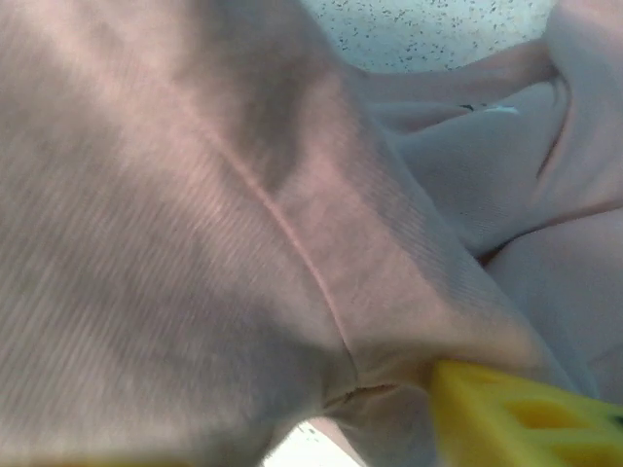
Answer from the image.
[request] In three-dimensional space, how far apart are the spot at (386, 236) and the spot at (360, 353)?
[reply] Best guess: 2.5 cm.
[request] In three-dimensional space, how far apart are the spot at (487, 66) and the spot at (471, 201)?
[reply] Best guess: 12.0 cm.
[request] In three-dimensional space, how far apart are the spot at (509, 161) and the spot at (582, 74)?
[reply] Best guess: 6.1 cm.
[request] In this photo, does the spot at (582, 74) lie less than 40 cm from the point the shot was taken from? Yes or no?
[reply] yes
[request] For my depth test, please say which of the spot at (471, 201) and the spot at (376, 30) is the farther object.
[reply] The more distant is the spot at (376, 30).
[request] Quick one: depth of the spot at (360, 353)?
[reply] Maybe 7.9 cm.
[request] Depth to the spot at (386, 236), please.
[reply] Around 7.4 cm.
